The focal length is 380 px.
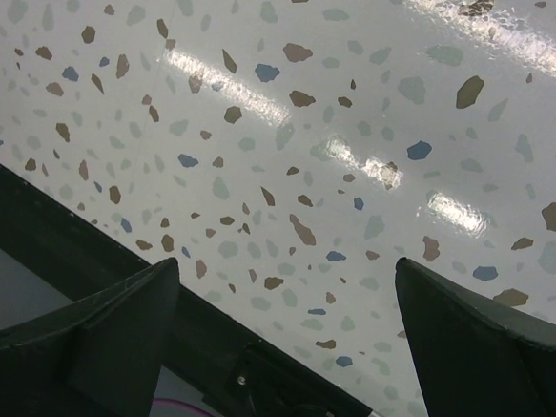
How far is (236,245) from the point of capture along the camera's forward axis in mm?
333

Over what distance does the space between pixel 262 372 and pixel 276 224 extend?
0.501 feet

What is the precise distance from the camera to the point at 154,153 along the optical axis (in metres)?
0.34

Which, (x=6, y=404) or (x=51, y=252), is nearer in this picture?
(x=6, y=404)

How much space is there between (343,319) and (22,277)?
0.40m

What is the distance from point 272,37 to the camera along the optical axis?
0.26 m

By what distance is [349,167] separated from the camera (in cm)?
27.3

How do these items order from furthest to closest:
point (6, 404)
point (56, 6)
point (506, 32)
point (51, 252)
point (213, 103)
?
point (51, 252) → point (56, 6) → point (213, 103) → point (506, 32) → point (6, 404)

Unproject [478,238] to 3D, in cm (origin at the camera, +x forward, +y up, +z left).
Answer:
(25.4, -2.1, -13.9)

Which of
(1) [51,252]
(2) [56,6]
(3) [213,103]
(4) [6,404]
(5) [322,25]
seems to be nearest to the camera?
(4) [6,404]

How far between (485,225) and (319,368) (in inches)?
7.75

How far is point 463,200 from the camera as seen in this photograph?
9.85 inches

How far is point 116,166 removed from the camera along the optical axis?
356 mm

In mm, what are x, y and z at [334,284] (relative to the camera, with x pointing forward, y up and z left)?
(309, -63, -47)

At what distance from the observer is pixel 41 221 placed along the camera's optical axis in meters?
0.42

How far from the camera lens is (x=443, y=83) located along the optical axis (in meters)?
0.23

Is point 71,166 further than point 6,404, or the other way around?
point 71,166

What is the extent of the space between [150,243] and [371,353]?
23.2cm

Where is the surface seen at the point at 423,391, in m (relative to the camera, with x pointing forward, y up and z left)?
(0.116, -0.059, -0.047)

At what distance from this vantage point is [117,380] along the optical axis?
9.6cm

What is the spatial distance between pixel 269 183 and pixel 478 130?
153mm

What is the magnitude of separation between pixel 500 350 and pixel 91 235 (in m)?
0.41

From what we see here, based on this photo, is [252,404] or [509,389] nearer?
[509,389]
